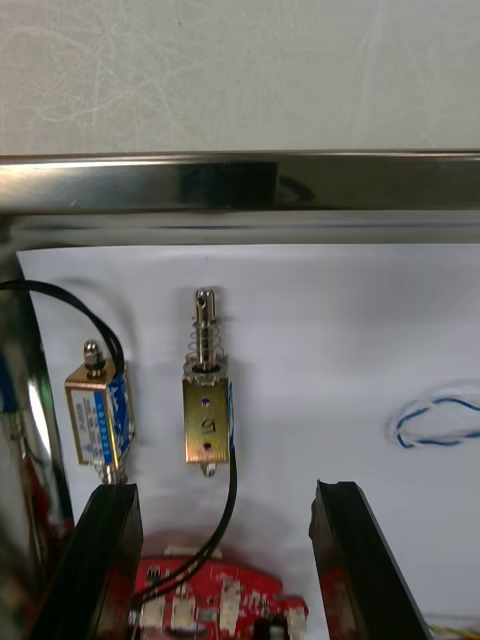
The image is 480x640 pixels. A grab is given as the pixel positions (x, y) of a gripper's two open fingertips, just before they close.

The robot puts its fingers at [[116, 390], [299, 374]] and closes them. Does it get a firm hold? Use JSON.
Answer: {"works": false, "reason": "blocked"}

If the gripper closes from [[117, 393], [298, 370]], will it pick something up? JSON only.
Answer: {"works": false, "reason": "blocked"}

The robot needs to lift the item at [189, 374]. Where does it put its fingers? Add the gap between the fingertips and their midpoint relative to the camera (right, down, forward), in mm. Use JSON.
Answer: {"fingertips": [[149, 371], [264, 366]], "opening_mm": 36, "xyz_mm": [-7, 18, 122]}

